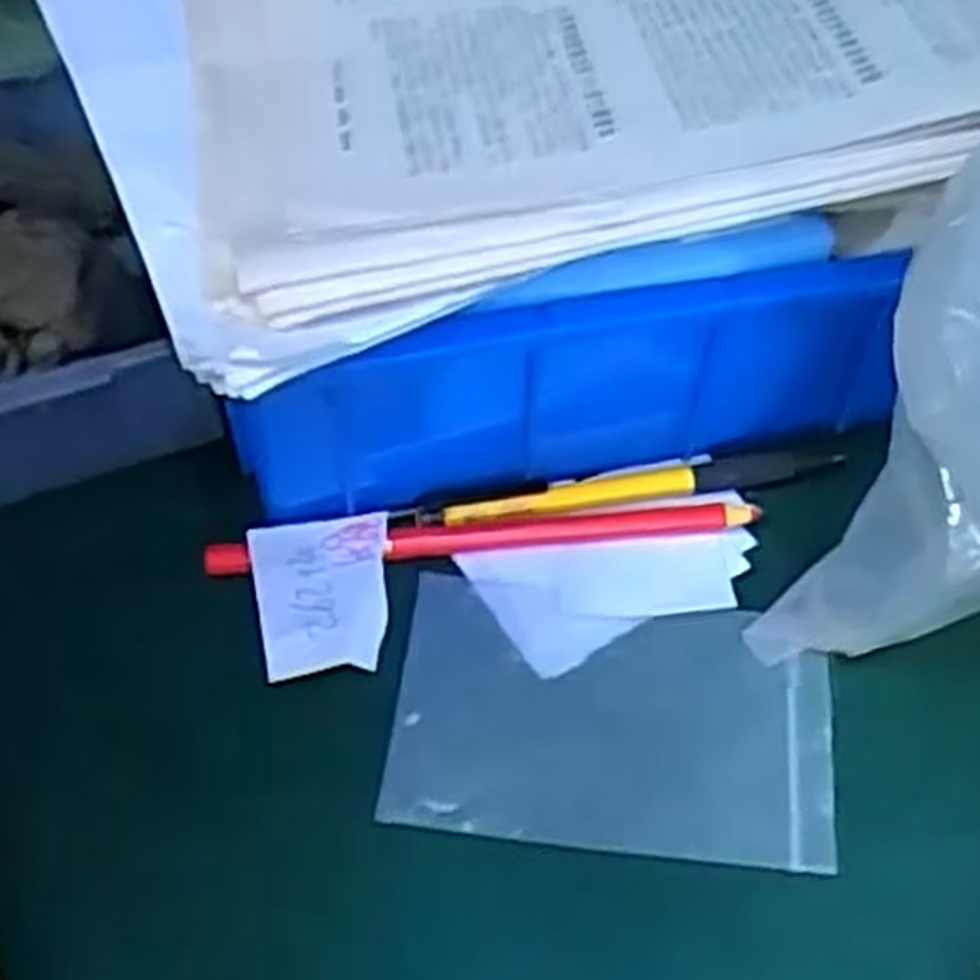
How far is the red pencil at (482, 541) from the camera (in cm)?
39.2
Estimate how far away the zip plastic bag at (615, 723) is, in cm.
36.1
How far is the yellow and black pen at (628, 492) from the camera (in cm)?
40.9
